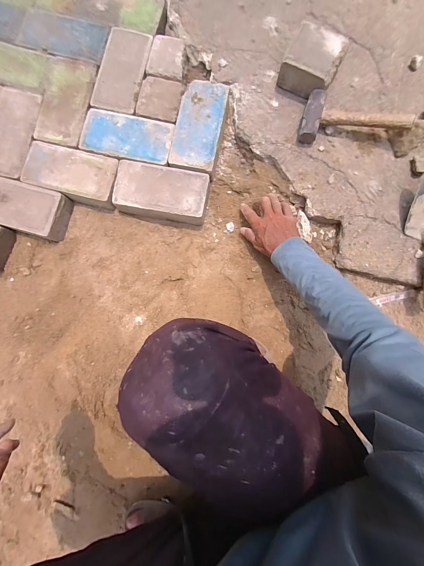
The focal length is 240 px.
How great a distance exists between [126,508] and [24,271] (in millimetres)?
589

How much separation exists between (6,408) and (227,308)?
55.6cm

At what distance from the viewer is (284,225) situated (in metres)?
0.510

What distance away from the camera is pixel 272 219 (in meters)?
0.515

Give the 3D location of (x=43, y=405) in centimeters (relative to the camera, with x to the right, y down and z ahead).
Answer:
(-39.2, 28.3, 56.4)

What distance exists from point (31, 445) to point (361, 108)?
3.553 feet

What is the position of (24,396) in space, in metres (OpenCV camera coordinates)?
(-0.434, 0.264, 0.563)

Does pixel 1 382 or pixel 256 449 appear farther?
pixel 1 382

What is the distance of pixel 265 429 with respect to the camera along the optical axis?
213 mm

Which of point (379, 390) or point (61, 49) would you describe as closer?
point (379, 390)

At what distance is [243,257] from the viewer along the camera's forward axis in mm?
592

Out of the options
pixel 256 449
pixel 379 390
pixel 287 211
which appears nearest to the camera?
pixel 256 449

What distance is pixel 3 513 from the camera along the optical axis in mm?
535

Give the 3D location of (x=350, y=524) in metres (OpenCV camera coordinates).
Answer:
(0.113, 0.198, 0.199)

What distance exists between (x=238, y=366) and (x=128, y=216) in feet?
1.679

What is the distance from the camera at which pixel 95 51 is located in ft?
1.933

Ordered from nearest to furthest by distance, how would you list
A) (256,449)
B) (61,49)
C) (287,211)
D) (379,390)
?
1. (256,449)
2. (379,390)
3. (287,211)
4. (61,49)

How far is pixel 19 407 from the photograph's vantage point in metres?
0.559

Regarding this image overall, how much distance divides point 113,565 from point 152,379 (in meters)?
0.345

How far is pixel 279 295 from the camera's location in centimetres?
59.2

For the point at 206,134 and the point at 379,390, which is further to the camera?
the point at 206,134

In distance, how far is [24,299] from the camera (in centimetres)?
56.6

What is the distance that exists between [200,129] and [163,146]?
0.306 feet
